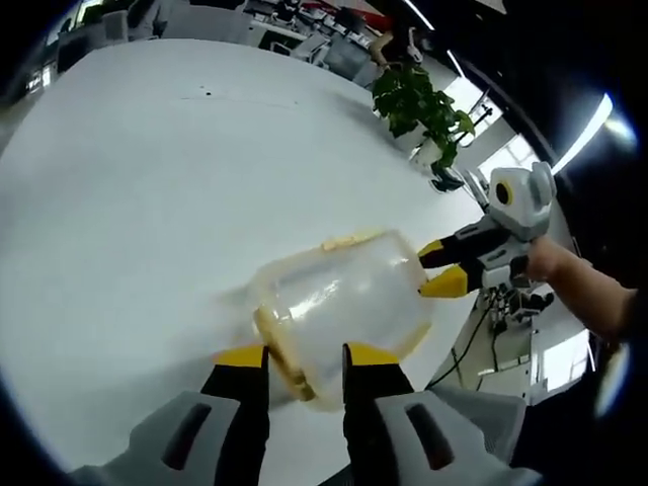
Which is farther away in this picture, the spot at pixel [290, 156] or the spot at pixel [435, 157]? the spot at pixel [435, 157]
From where the camera sits, does the potted green plant at [420, 101] lie nearer than the yellow latch at [289, 370]? True or false? false
Give me the range from the camera to the white table at [152, 182]. A rough figure will do. 174 mm
Are the camera and the spot at pixel [438, 183] separated by more than 300 mm? True or false? true
Find the distance between the spot at pixel [311, 99] and the camera. A rough figure will do. 479 mm
Find the depth of the spot at pixel [170, 396]. A rough figure will do. 104 mm
